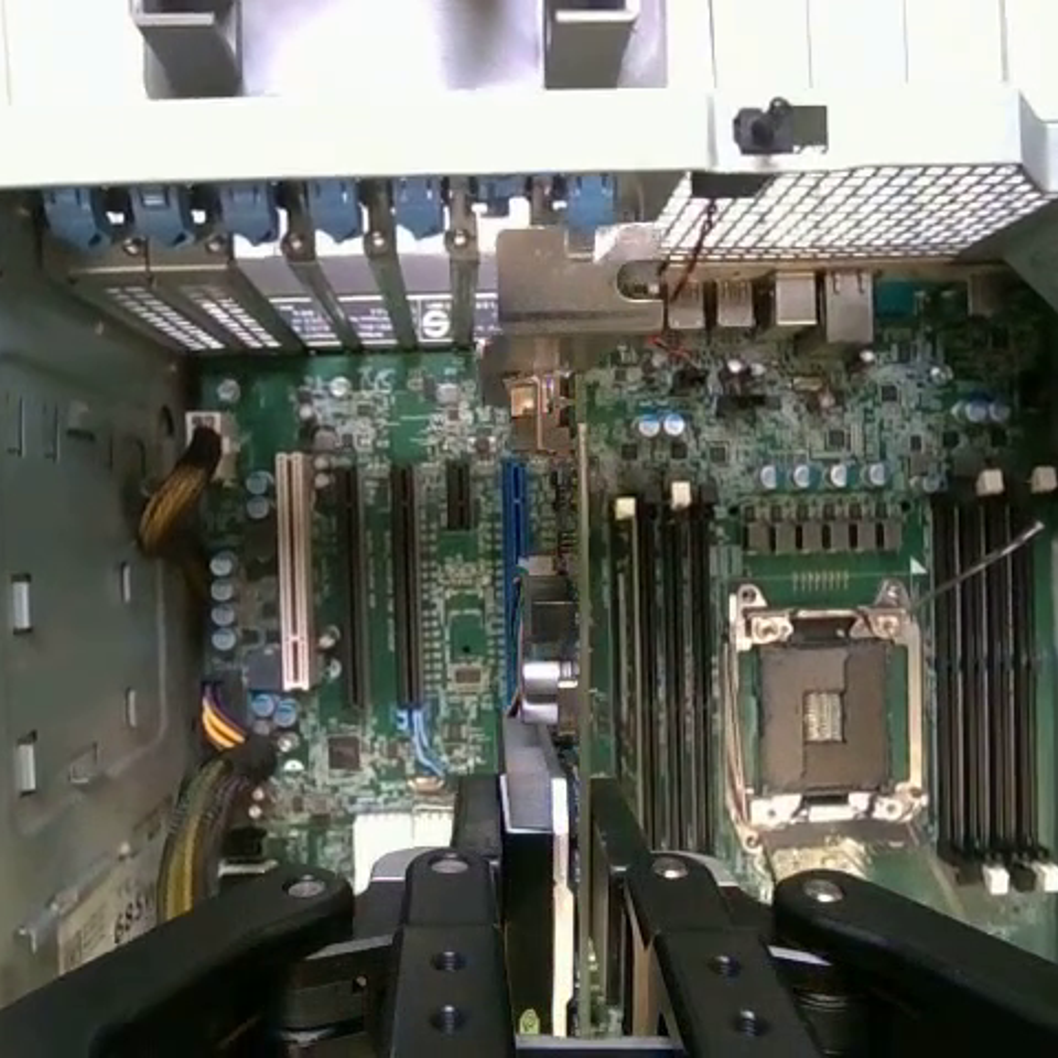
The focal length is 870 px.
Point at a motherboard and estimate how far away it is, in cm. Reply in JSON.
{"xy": [816, 693], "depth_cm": 32.7}
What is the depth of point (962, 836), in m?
0.33
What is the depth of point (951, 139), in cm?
17.8
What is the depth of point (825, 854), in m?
0.33
